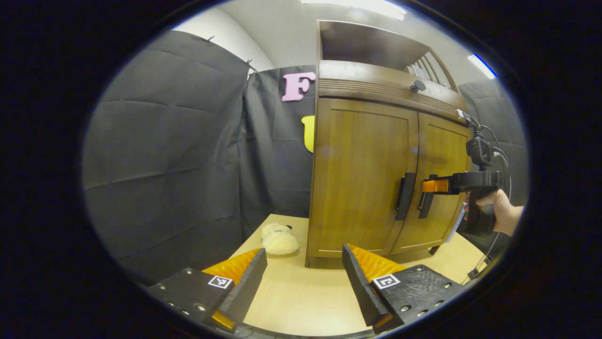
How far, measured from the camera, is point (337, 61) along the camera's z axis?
26.1 cm

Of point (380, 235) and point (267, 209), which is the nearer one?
point (380, 235)

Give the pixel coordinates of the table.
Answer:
(301,301)

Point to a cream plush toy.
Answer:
[278,239]

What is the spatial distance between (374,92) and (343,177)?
23.3cm

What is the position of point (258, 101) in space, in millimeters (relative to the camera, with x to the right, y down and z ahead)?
(-308, -580, 956)

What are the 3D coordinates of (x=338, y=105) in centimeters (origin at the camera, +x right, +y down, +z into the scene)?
(7.9, -15.8, 28.0)

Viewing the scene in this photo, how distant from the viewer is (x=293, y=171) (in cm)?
94.2

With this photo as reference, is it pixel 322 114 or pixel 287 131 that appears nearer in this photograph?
pixel 322 114

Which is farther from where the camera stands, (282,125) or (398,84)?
(282,125)

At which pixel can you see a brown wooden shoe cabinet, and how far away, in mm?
(362, 155), 295 mm

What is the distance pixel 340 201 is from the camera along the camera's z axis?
0.320 metres

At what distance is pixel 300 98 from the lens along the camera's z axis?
0.932 m

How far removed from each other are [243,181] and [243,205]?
20.0 cm

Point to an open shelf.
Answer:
(371, 44)

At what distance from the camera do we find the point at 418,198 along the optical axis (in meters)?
0.286

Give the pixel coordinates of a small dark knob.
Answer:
(417, 85)

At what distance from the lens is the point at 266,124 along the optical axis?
0.966 m

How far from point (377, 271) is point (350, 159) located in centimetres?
25.1

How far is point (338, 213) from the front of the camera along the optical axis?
1.069 ft

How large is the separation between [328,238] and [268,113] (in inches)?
36.98

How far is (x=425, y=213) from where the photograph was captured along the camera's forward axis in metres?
0.267
